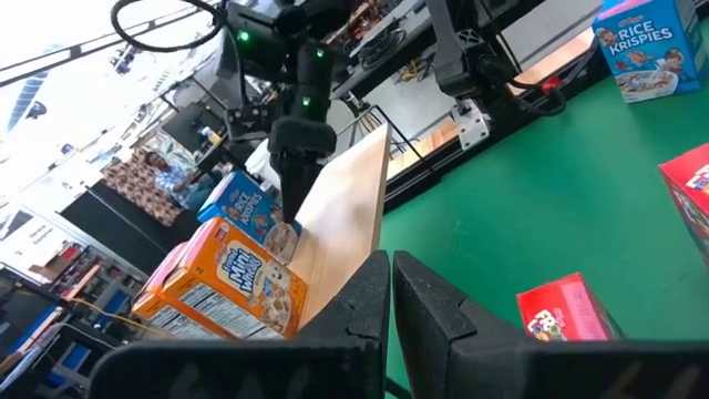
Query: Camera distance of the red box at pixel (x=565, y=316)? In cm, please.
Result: 20.6
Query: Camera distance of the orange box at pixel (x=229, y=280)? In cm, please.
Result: 31.3
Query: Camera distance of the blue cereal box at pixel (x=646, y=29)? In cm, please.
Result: 37.8
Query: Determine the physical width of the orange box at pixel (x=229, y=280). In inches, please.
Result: 3.2
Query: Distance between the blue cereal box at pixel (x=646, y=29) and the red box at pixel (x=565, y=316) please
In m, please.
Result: 0.357
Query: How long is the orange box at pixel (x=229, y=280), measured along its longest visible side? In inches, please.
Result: 4.9
